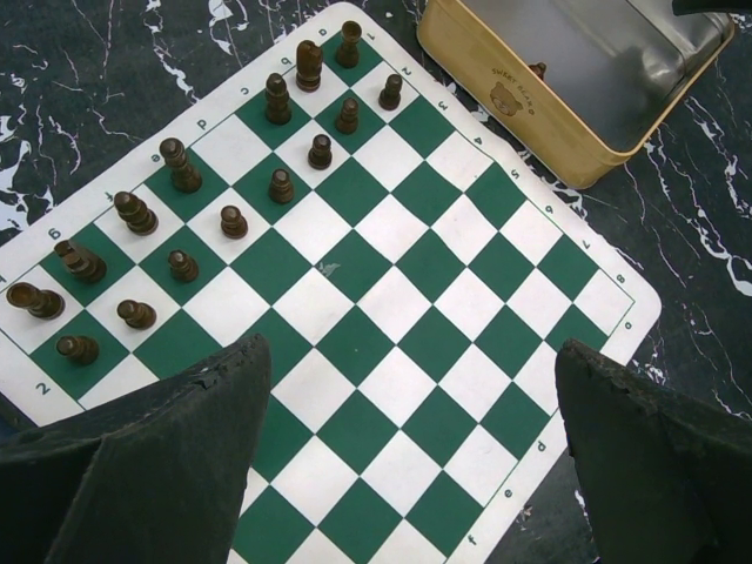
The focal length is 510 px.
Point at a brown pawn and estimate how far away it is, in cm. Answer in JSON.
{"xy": [42, 302], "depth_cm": 27.0}
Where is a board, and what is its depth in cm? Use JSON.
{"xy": [416, 281], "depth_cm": 34.0}
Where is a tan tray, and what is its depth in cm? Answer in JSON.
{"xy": [624, 53], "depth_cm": 42.7}
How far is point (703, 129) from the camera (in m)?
0.433
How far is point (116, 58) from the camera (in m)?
0.327
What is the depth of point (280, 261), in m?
0.322
